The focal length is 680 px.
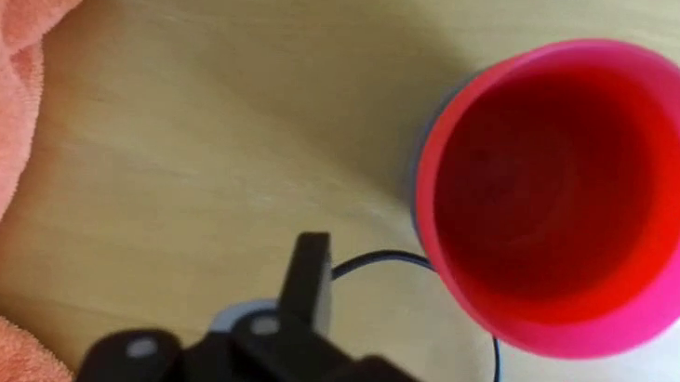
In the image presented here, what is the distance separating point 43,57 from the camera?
0.27 meters

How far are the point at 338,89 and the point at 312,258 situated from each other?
5.52 inches

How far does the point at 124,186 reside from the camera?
0.27m

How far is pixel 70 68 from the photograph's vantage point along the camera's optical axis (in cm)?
26.7

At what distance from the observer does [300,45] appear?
0.27 meters

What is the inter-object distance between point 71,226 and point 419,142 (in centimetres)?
14.0

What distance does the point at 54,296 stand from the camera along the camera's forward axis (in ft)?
0.91

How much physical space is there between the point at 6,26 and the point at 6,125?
0.03 metres

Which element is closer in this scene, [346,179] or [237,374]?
[237,374]

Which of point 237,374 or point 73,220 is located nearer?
point 237,374

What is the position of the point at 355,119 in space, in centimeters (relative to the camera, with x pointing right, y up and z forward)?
(0.7, 2.9, 27.1)

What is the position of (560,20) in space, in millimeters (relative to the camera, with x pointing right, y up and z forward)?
(89, 69, 269)

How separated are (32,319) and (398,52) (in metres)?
0.18

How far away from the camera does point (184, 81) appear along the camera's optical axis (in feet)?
0.88

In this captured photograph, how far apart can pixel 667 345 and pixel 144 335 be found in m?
0.25

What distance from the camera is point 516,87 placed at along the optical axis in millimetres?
256

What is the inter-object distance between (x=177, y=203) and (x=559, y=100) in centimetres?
15.3

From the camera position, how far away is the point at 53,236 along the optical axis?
0.27m

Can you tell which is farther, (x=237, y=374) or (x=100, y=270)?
(x=100, y=270)

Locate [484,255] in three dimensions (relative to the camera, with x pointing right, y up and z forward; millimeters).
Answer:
(56, -25, 261)

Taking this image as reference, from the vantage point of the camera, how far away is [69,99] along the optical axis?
10.55 inches
